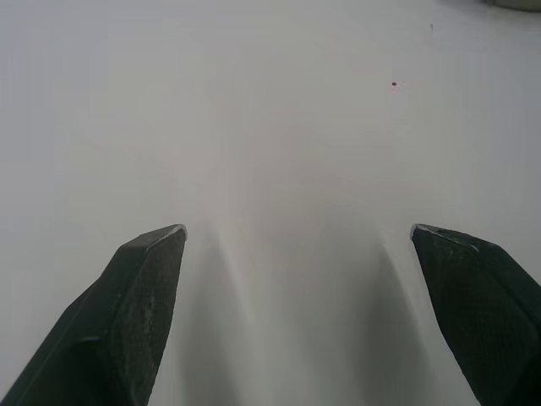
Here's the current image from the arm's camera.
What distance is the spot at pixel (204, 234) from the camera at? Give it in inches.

4.8 inches.

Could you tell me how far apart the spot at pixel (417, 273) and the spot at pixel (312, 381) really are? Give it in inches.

1.9 inches.

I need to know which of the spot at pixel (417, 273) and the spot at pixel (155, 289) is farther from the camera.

The spot at pixel (417, 273).

